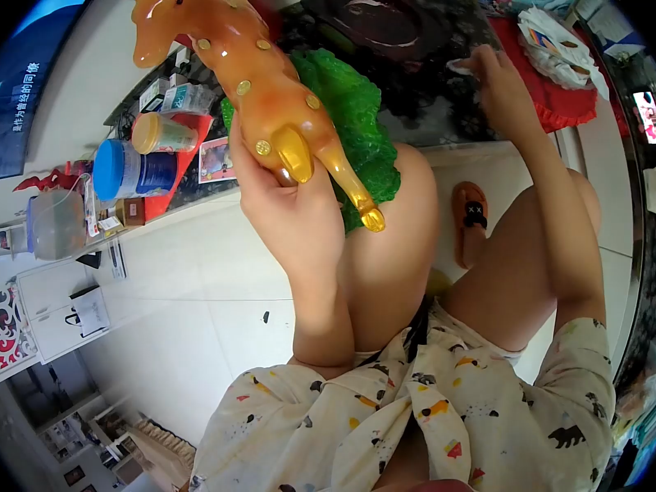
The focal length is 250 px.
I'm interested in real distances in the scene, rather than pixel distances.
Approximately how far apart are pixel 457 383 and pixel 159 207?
2.248ft

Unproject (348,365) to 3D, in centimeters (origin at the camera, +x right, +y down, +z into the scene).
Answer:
(3.3, 18.8, 36.6)

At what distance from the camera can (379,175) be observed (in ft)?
0.781

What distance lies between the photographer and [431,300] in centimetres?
49.0

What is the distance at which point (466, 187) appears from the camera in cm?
65.1

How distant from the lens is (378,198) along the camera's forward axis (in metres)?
0.248

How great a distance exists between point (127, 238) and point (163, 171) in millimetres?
1174

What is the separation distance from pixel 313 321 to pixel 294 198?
0.414 feet

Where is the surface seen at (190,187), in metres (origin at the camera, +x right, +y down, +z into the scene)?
(-0.293, -0.128, 0.473)

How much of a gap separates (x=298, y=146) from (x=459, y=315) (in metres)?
0.413

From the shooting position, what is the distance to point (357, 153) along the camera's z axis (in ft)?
0.658

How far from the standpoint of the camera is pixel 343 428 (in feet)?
0.656

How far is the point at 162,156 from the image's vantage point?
0.430 meters

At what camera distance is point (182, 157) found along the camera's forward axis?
470 millimetres

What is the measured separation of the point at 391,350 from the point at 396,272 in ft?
0.430

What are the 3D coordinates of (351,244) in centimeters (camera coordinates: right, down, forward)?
(2.8, -0.2, 29.7)

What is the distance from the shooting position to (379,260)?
0.969ft
